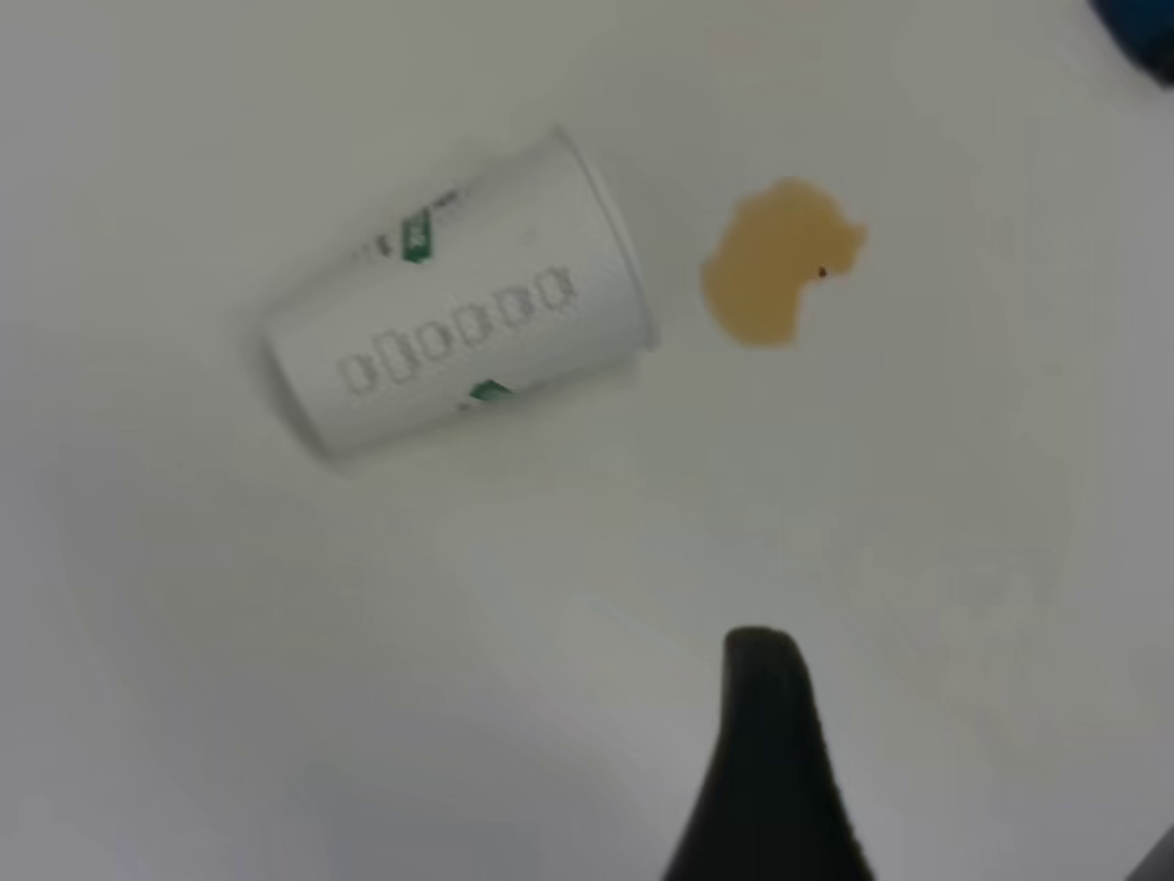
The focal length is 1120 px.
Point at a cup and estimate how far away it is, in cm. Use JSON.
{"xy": [503, 292], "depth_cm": 36.7}
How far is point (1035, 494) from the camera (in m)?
0.451
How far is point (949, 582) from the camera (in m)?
0.437
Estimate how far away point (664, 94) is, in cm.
48.2
